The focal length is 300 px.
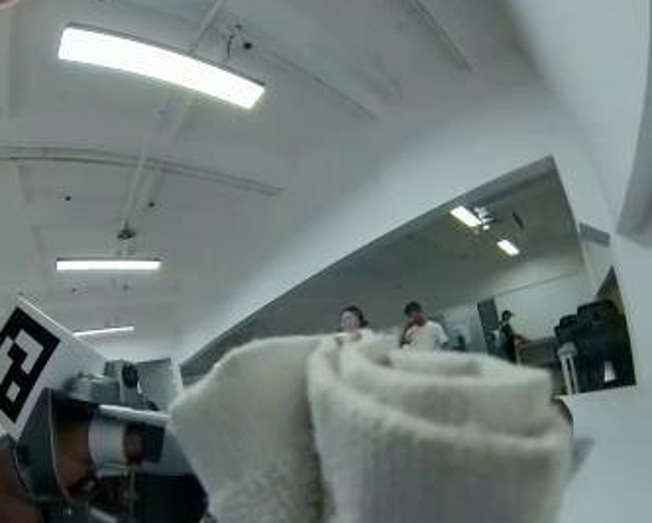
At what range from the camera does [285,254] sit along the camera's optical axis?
370.9 centimetres

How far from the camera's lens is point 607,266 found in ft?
6.772

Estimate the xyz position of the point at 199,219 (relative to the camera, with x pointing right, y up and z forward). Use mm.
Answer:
(-1831, 667, 4421)

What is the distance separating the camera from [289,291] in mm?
3610

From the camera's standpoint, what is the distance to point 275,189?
3.893 metres

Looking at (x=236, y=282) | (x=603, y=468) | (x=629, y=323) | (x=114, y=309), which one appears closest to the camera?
(x=603, y=468)

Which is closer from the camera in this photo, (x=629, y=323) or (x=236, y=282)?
(x=629, y=323)

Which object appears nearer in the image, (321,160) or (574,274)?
(321,160)

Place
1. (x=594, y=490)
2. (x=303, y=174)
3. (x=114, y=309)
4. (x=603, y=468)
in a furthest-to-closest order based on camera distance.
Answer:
(x=114, y=309) > (x=303, y=174) > (x=603, y=468) > (x=594, y=490)

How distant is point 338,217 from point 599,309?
249.3 cm

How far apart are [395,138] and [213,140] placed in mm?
1739

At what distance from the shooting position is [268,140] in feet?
10.480

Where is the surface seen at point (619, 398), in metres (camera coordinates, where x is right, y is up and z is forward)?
(0.961, -0.370, 0.608)

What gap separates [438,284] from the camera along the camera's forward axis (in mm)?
6048

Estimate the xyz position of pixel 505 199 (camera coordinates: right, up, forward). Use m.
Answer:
(2.276, 0.935, 3.574)

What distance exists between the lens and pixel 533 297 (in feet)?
17.301

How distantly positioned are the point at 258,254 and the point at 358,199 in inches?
72.85

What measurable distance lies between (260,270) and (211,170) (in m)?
1.415

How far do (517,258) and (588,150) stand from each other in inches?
201.35

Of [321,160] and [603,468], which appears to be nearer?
[603,468]

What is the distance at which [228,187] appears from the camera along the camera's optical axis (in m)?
3.930

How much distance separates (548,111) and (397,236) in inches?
61.25

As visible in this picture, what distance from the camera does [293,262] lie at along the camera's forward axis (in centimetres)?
356.5
